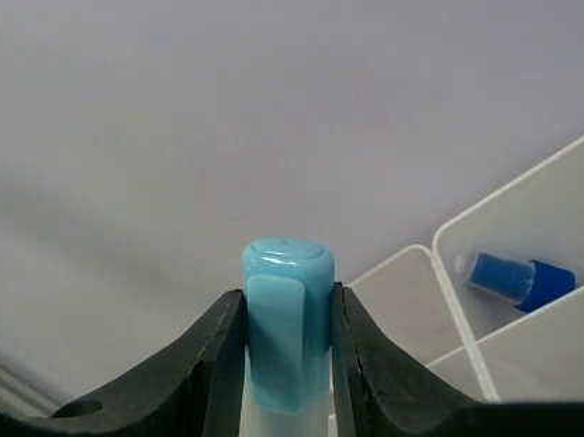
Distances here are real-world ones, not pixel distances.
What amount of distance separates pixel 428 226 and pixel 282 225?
12.8cm

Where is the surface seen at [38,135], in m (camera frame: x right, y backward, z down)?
(-0.218, -0.486, -0.072)

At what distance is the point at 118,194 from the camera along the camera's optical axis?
50.6cm

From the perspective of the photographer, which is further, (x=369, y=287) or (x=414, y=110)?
(x=414, y=110)

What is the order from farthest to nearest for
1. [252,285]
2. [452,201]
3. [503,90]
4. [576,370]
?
[452,201] > [503,90] > [576,370] > [252,285]

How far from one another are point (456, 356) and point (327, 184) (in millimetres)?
276

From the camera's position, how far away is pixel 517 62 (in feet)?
1.29

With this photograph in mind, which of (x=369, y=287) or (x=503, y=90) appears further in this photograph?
(x=503, y=90)

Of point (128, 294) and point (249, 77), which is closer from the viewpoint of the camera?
point (249, 77)

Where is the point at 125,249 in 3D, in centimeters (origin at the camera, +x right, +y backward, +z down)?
(-16.0, -54.0, 3.0)

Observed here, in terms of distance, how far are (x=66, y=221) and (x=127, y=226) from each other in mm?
60

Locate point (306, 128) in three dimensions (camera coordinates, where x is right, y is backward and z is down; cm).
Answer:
(1.1, -44.5, -7.1)

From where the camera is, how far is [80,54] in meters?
0.44

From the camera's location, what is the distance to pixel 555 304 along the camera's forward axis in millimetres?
189

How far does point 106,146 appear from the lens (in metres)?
0.48

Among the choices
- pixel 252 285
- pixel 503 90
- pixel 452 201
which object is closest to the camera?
pixel 252 285

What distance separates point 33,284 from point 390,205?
1.248ft

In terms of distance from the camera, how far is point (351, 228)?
1.601 ft

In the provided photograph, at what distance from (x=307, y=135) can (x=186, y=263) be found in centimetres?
18.2

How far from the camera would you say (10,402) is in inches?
26.16

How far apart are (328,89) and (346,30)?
0.151ft

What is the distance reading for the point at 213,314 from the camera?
4.81 inches

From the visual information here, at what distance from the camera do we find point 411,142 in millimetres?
438
